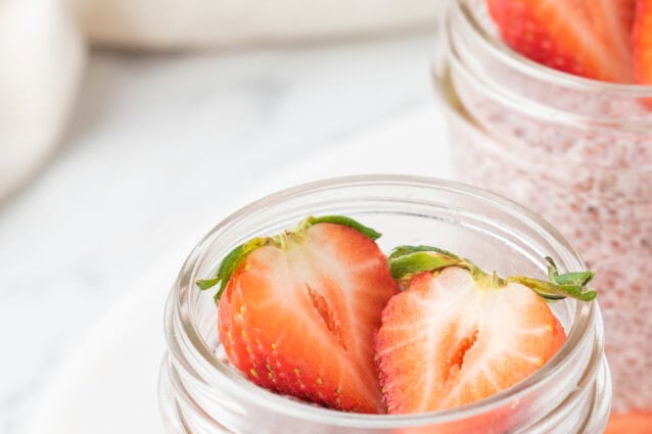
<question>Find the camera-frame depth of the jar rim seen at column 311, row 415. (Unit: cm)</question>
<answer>37.5 centimetres</answer>
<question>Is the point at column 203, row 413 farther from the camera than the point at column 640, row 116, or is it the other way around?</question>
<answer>the point at column 640, row 116</answer>
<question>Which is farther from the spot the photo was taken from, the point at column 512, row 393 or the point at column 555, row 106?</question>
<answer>the point at column 555, row 106</answer>
